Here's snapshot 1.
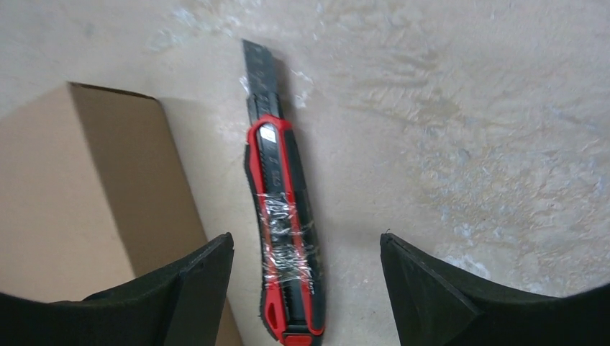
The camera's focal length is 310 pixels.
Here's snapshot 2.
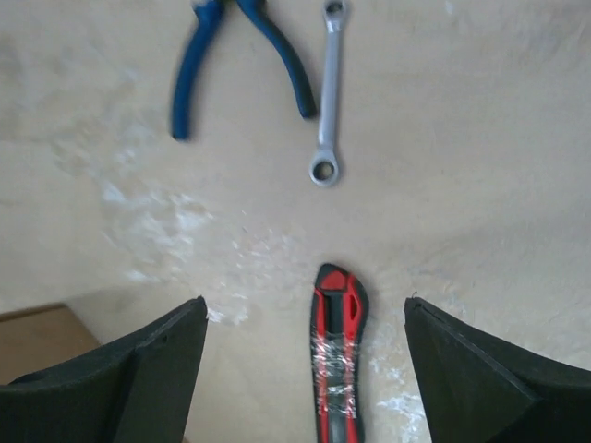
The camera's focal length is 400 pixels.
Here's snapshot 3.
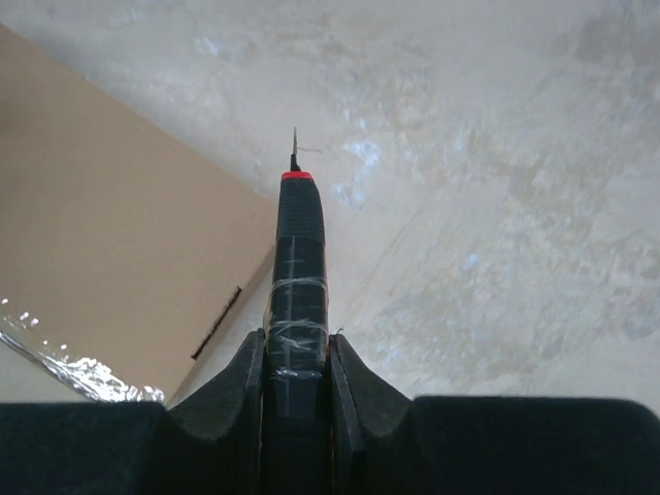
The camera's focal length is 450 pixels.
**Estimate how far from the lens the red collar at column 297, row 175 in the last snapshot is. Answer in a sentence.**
Measured from the camera, the red collar at column 297, row 175 in the last snapshot is 174 millimeters away.

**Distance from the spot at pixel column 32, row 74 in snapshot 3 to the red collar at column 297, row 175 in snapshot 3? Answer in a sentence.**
The distance separating the red collar at column 297, row 175 in snapshot 3 and the spot at pixel column 32, row 74 in snapshot 3 is roughly 256 millimeters.

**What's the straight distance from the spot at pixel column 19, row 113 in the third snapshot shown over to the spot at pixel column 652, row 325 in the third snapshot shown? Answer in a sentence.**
A straight line from the spot at pixel column 19, row 113 in the third snapshot shown to the spot at pixel column 652, row 325 in the third snapshot shown would be 515 millimeters long.

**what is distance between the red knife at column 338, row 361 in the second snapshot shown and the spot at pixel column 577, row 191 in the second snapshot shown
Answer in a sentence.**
In the real scene, the red knife at column 338, row 361 in the second snapshot shown and the spot at pixel column 577, row 191 in the second snapshot shown are separated by 191 millimeters, point to point.

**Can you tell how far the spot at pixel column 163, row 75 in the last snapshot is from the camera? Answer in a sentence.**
Relative to the camera, the spot at pixel column 163, row 75 in the last snapshot sits at a depth of 371 millimeters.

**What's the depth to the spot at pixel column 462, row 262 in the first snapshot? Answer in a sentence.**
Along the camera's viewing axis, the spot at pixel column 462, row 262 in the first snapshot is 172 millimeters out.

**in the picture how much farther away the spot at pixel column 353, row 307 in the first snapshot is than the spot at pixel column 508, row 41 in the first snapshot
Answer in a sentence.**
Seen from the camera, the spot at pixel column 353, row 307 in the first snapshot lies further off than the spot at pixel column 508, row 41 in the first snapshot by about 35 millimeters.

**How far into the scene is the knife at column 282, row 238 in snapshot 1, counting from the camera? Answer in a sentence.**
The distance between the camera and the knife at column 282, row 238 in snapshot 1 comes out to 179 millimeters.

